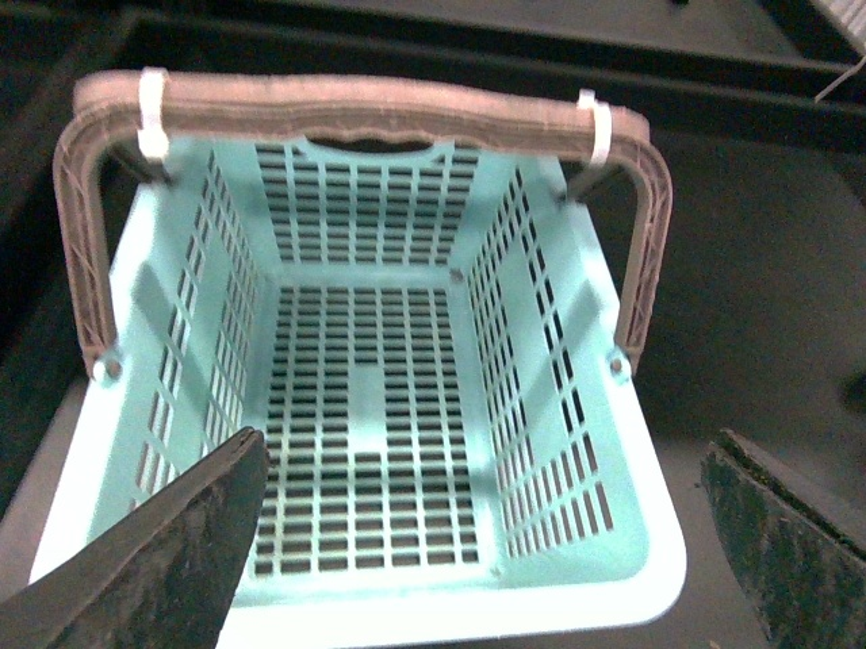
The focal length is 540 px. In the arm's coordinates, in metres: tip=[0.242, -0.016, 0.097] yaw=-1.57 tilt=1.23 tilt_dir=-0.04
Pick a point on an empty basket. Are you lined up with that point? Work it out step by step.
Empty basket: pixel (367, 407)
Where the gripper would land if lowered straight down: (396, 624)
Error right in the picture ≈ -0.020 m
Error up in the picture ≈ 0.207 m
Picture right, in the arm's axes = (cos(yaw), sin(yaw)) = (cos(-1.57), sin(-1.57)) = (0.001, -1.000)
Picture up, in the arm's axes = (-sin(yaw), cos(yaw)) = (1.000, 0.001)
Move = error right × picture right + error up × picture up = -0.020 × (0.001, -1.000) + 0.207 × (1.000, 0.001) = (0.207, 0.020) m
Target = tip + move = (0.242, -0.016) + (0.207, 0.020) = (0.449, 0.004) m
Distance to move = √(0.207² + 0.020²) = 0.208 m
Lined up (within 0.02 m)? 0.208 ≥ 0.02, so no
